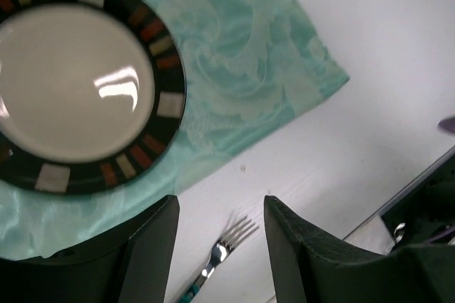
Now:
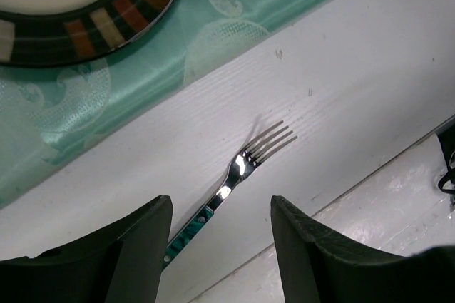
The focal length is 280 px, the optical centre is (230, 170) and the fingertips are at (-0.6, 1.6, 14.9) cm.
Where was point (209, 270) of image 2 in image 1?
out of view
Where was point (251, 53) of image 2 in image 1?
[222, 170]
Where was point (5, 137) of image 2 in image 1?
[53, 238]
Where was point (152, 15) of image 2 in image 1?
[154, 157]
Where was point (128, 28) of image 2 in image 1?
[139, 165]
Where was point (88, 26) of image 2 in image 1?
[113, 165]
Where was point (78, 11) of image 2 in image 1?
[108, 158]
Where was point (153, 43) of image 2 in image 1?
[154, 172]
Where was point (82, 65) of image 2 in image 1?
[108, 190]
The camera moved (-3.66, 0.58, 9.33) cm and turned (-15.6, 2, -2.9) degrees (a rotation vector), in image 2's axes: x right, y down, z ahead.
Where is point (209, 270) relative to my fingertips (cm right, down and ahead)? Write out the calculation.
Same point in image 1: out of view, so can't triangulate
Depth by eye ≈ 27.1 cm
Right of the camera = (x - centre x) × depth / focal length = (209 - 230) × 27.1 / 280 = -2.0 cm
Down from the camera = (y - centre y) × depth / focal length = (270 - 170) × 27.1 / 280 = 9.7 cm
From the fingertips = (right, down, depth) - fingertips = (-2.0, 9.7, 27.1) - (-0.6, 1.6, 14.9) = (-1.4, 8.1, 12.2) cm
Is that point where the fingertips would close? no
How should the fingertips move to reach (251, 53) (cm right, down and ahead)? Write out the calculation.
Same point in image 1: (222, 170)
Lens distortion: small
With the camera's turn undone = (222, 170) rotated by (15.6, -2, 2.9) degrees = (214, 91)
Parallax in y = 91 - 53 = 38 px
Pixels from centre = 91 - 170 = -79 px
Depth = (focal length × move down - pixels from centre × move ahead) / parallax = (280 × 0.58 - (-79) × 9.33) / 38 = (162.4 - (-737.07)) / 38 = 899.47 / 38 = 23.7 cm
Right of the camera = (x - centre x) × depth / focal length = (251 - 230) × 23.7 / 280 = 1.8 cm
Down from the camera = (y - centre y) × depth / focal length = (53 - 170) × 23.7 / 280 = -9.9 cm
From the fingertips = (right, down, depth) - fingertips = (1.8, -9.9, 23.7) - (-0.6, 1.6, 14.9) = (2.4, -11.5, 8.8) cm
Is that point where the fingertips would close? no
